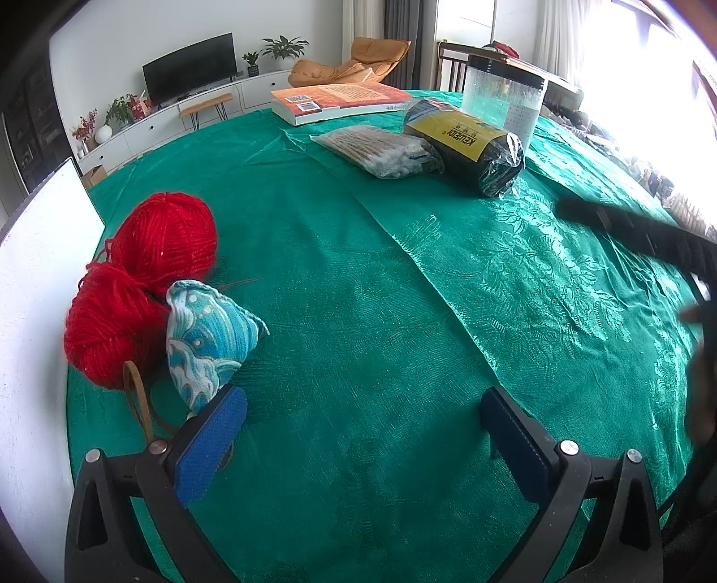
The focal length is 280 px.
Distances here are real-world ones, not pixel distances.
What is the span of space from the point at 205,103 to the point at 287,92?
221.8cm

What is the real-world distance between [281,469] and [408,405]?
0.198 ft

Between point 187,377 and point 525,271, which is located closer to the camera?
point 187,377

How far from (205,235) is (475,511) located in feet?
0.606

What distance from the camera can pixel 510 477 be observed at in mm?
90

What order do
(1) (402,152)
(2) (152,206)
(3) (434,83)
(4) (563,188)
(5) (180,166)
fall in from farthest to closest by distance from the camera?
(3) (434,83) > (5) (180,166) > (4) (563,188) > (1) (402,152) > (2) (152,206)

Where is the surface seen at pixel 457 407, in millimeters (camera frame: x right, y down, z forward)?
(41, 44, 111)

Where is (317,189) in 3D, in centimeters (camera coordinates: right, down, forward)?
(-3.6, -9.4, 20.4)

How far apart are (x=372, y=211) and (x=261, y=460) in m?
0.165

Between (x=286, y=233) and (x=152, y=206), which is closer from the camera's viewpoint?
(x=152, y=206)

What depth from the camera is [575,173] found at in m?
0.270

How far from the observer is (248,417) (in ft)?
0.350

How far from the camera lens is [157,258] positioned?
0.328 feet

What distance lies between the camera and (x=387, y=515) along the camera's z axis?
0.279 feet

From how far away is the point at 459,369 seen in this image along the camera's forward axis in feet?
0.396

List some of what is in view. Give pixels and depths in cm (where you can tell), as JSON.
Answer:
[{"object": "yellow label", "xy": [471, 144], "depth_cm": 17.3}, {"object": "black lid", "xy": [506, 69]}, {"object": "green cloth", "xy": [358, 279], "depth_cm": 15.0}, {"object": "white board", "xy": [40, 279]}, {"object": "small blue wave-print pouch", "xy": [210, 340], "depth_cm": 8.6}, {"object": "orange book", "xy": [336, 100], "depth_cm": 31.9}]

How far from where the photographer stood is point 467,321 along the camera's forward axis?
5.29 inches

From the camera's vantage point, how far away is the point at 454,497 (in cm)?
8.8
